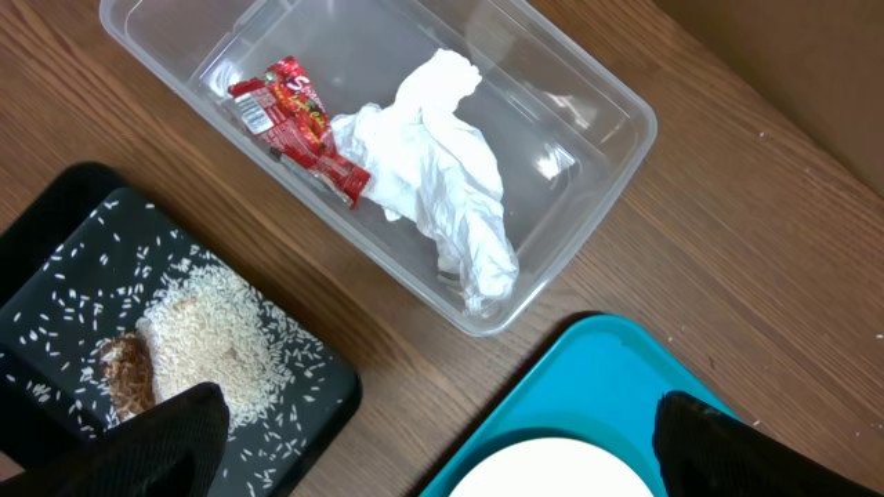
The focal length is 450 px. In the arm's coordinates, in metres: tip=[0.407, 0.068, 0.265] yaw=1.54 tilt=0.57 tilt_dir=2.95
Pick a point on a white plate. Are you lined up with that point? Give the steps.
White plate: at (544, 467)
Spot straight below the gripper: (408, 328)
Gap right in the image ~ 0.111 m
Gap up in the image ~ -0.111 m
Image right, in the arm's axes = (cos(yaw), sin(yaw)) = (cos(1.54), sin(1.54)) = (0.031, 1.000)
Image up, in the arm's axes = (-sin(yaw), cos(yaw)) = (-1.000, 0.031)
Move = gap right * image right + gap up * image up = 0.111 * (0.031, 1.000) + (-0.111) * (-1.000, 0.031) = (0.114, 0.108) m
Target = tip + move = (0.407, 0.068) + (0.114, 0.108) = (0.521, 0.176) m
Length of the move = sqrt(0.114**2 + 0.108**2) = 0.157 m
Lined up (within 0.02 m)? 0.157 >= 0.02, so no
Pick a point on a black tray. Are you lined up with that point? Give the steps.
Black tray: at (75, 257)
Spot straight below the gripper: (408, 328)
Gap right in the image ~ -0.260 m
Gap up in the image ~ 0.054 m
Image right, in the arm's axes = (cos(yaw), sin(yaw)) = (cos(1.54), sin(1.54)) = (0.031, 1.000)
Image up, in the arm's axes = (-sin(yaw), cos(yaw)) = (-1.000, 0.031)
Move = gap right * image right + gap up * image up = -0.260 * (0.031, 1.000) + 0.054 * (-1.000, 0.031) = (-0.062, -0.258) m
Target = tip + move = (0.407, 0.068) + (-0.062, -0.258) = (0.345, -0.190) m
Length of the move = sqrt((-0.062)**2 + (-0.258)**2) = 0.265 m
Lined up (within 0.02 m)? 0.265 >= 0.02, so no
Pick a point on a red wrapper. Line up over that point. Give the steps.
Red wrapper: at (278, 102)
Spot straight below the gripper: (408, 328)
Gap right in the image ~ -0.104 m
Gap up in the image ~ 0.176 m
Image right, in the arm's axes = (cos(yaw), sin(yaw)) = (cos(1.54), sin(1.54)) = (0.031, 1.000)
Image up, in the arm's axes = (-sin(yaw), cos(yaw)) = (-1.000, 0.031)
Move = gap right * image right + gap up * image up = -0.104 * (0.031, 1.000) + 0.176 * (-1.000, 0.031) = (-0.179, -0.099) m
Target = tip + move = (0.407, 0.068) + (-0.179, -0.099) = (0.228, -0.031) m
Length of the move = sqrt((-0.179)**2 + (-0.099)**2) = 0.205 m
Lined up before the move (within 0.02 m)? 0.205 >= 0.02, so no
